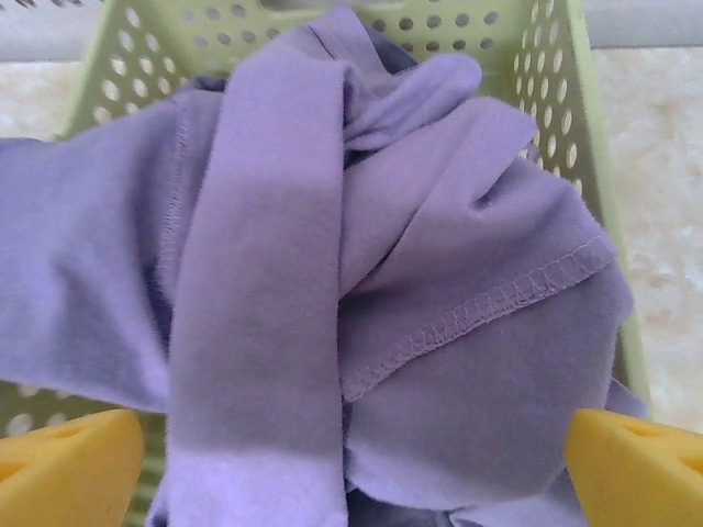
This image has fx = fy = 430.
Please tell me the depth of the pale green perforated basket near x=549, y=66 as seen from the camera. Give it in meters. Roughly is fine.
Approx. 0.19 m
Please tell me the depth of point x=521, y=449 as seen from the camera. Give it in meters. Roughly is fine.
Approx. 0.11 m
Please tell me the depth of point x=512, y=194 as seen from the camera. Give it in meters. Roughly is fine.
Approx. 0.11 m
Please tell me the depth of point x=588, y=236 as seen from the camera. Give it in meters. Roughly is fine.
Approx. 0.10 m
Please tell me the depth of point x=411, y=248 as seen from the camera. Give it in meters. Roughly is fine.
Approx. 0.11 m
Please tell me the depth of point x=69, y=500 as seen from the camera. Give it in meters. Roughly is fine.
Approx. 0.07 m
